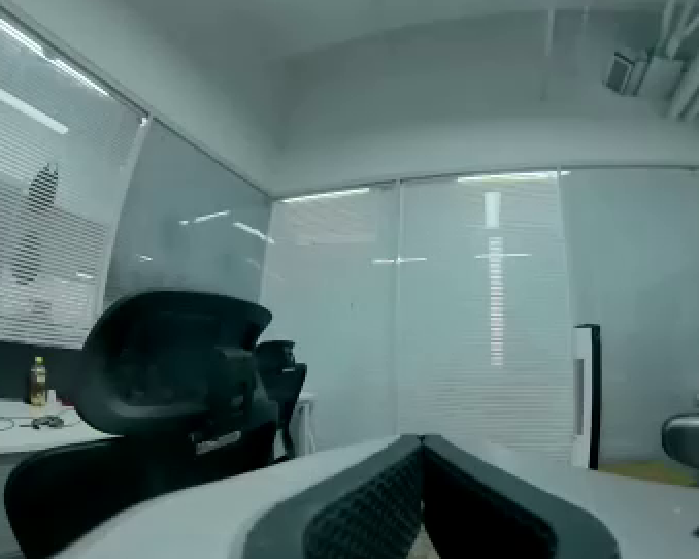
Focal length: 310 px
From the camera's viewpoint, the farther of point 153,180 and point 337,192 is point 337,192.
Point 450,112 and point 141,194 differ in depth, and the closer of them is point 141,194.
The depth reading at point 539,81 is 6.5 feet.
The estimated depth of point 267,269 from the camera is 8.8 feet.
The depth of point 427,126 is 7.6 feet.
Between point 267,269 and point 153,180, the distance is 3.8 feet.
